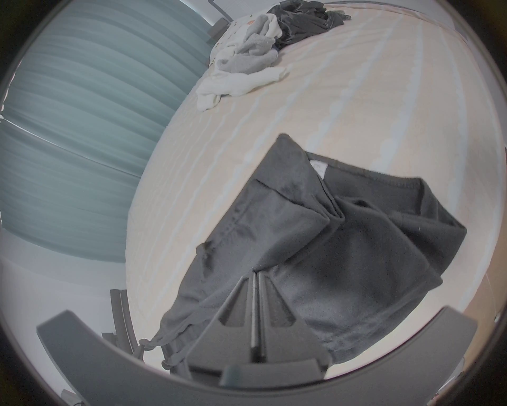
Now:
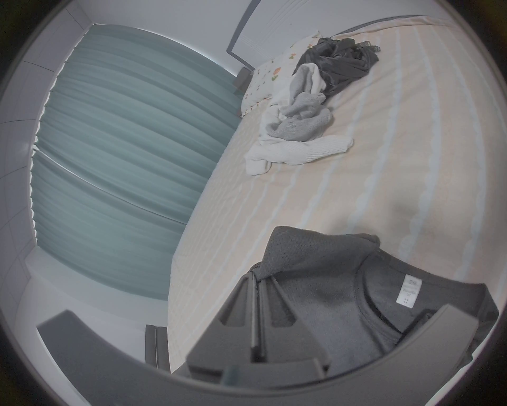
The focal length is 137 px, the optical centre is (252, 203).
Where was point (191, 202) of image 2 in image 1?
[148, 153]
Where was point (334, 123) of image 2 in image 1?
[280, 63]
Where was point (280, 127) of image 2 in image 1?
[229, 61]
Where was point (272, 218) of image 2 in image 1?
[209, 140]
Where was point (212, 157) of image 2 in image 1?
[172, 105]
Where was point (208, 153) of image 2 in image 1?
[169, 101]
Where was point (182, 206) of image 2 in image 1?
[138, 157]
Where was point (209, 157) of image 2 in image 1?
[169, 105]
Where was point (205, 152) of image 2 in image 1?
[166, 99]
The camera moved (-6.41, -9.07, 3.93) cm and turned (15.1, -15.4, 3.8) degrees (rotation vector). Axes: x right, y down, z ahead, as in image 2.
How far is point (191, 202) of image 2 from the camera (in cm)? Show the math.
Same point in image 1: (148, 153)
Lens distortion: too large to triangulate
Estimated depth ≈ 143.5 cm
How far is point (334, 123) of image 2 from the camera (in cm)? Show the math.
Same point in image 1: (280, 63)
Lens distortion: too large to triangulate
Estimated depth ≈ 24.3 cm
